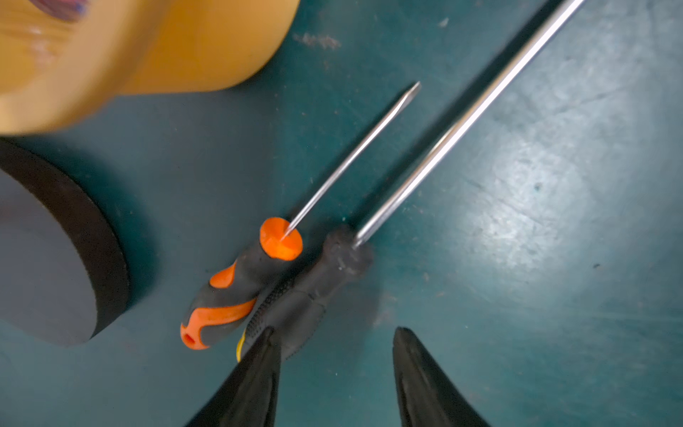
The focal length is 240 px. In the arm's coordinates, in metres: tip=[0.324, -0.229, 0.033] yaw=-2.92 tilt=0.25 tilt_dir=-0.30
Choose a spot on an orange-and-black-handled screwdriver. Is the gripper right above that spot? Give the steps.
Orange-and-black-handled screwdriver: at (236, 291)
Going straight down, the gripper lands at: (350, 300)
Offset right in the image: about -0.047 m
Offset up in the image: about 0.013 m
Image right, in the arm's axes = (cos(yaw), sin(yaw)) = (cos(-2.92), sin(-2.92)) = (-0.976, -0.220)
Image up, in the arm's axes = (-sin(yaw), cos(yaw)) = (0.220, -0.976)
Move = offset right * image right + offset up * image up = -0.047 * (-0.976, -0.220) + 0.013 * (0.220, -0.976) = (0.049, -0.002) m
Goal = tip + move = (0.324, -0.229) + (0.049, -0.002) = (0.373, -0.231) m
Length of the move = sqrt(0.049^2 + (-0.002)^2) = 0.049 m
Lined up (within 0.02 m)? 0.049 >= 0.02, so no
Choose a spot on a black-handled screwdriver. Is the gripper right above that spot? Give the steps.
Black-handled screwdriver: at (313, 288)
Going straight down, the gripper lands at: (350, 300)
Offset right in the image: about -0.012 m
Offset up in the image: about 0.018 m
Image right, in the arm's axes = (cos(yaw), sin(yaw)) = (cos(-2.92), sin(-2.92)) = (-0.976, -0.220)
Image up, in the arm's axes = (-sin(yaw), cos(yaw)) = (0.220, -0.976)
Move = offset right * image right + offset up * image up = -0.012 * (-0.976, -0.220) + 0.018 * (0.220, -0.976) = (0.016, -0.015) m
Goal = tip + move = (0.324, -0.229) + (0.016, -0.015) = (0.340, -0.244) m
Length of the move = sqrt(0.016^2 + (-0.015)^2) = 0.022 m
Lined up (within 0.02 m)? 0.022 >= 0.02, so no
